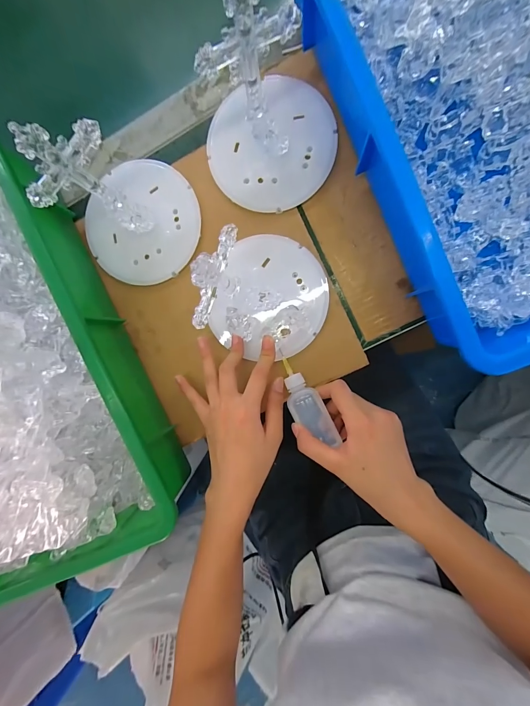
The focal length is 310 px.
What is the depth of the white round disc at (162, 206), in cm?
33.6
